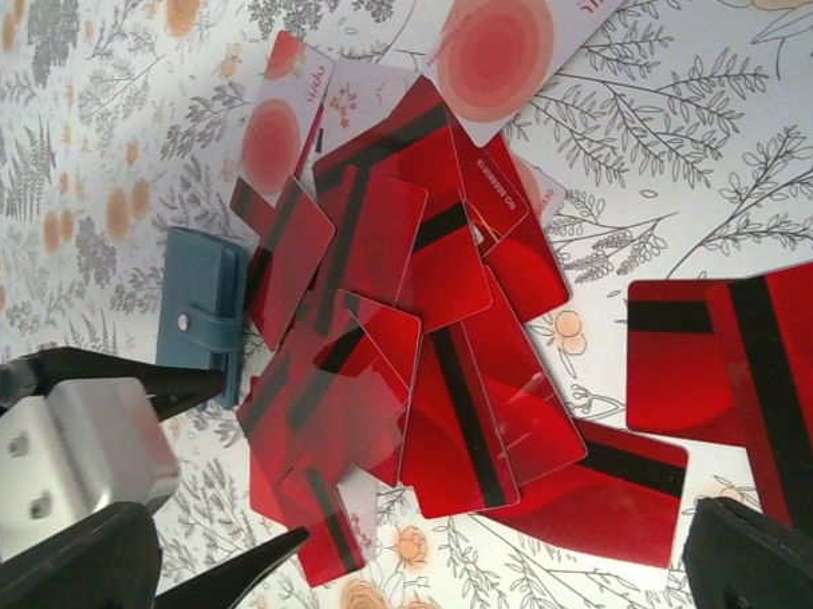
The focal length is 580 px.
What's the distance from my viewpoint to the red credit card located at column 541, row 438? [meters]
0.227 meters or so.

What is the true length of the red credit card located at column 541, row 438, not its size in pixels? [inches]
It measures roughly 2.7 inches.

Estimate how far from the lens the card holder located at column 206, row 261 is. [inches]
Roughly 13.5 inches from the viewpoint.

